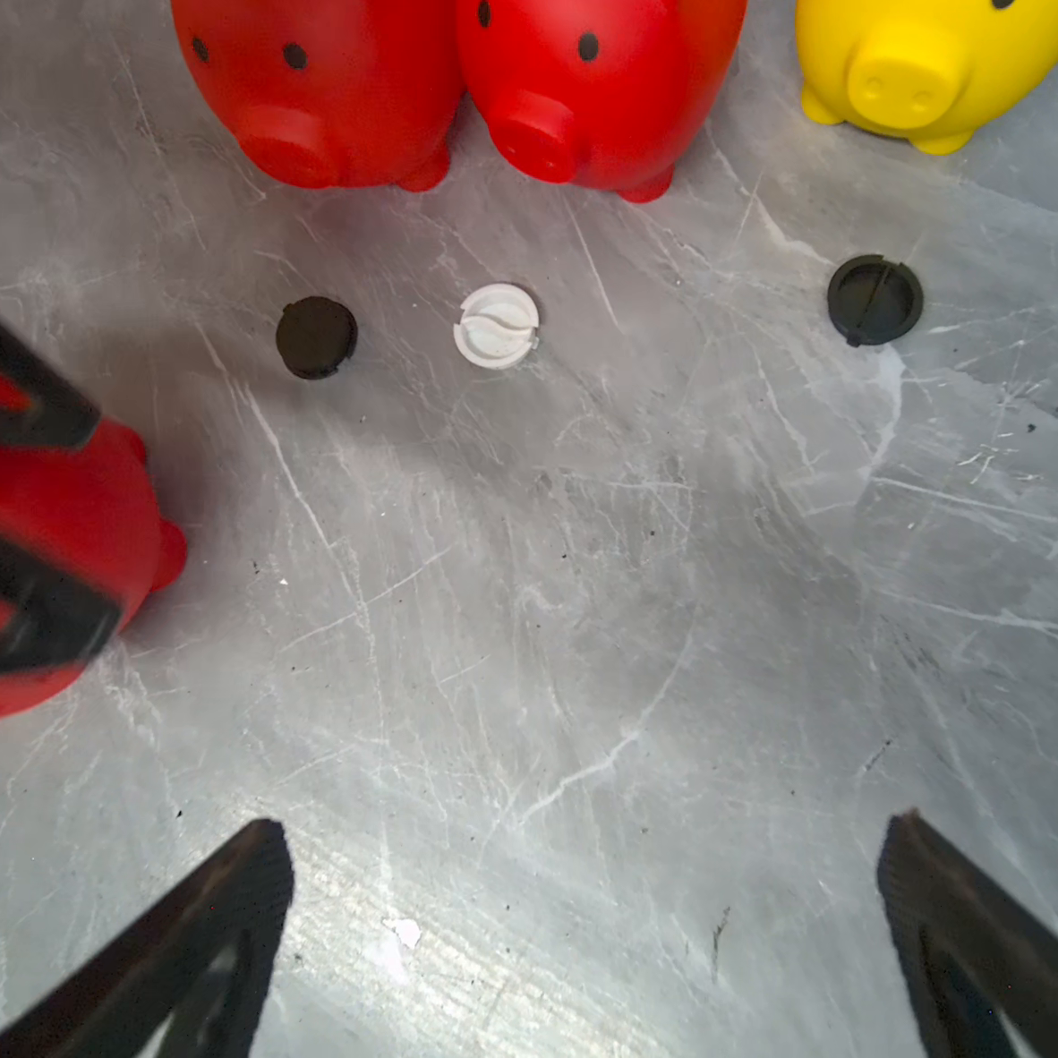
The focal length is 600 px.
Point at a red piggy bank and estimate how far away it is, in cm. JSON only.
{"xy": [594, 67], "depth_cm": 19.2}
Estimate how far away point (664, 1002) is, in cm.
19.6
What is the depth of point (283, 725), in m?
0.230
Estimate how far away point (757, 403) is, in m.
0.239
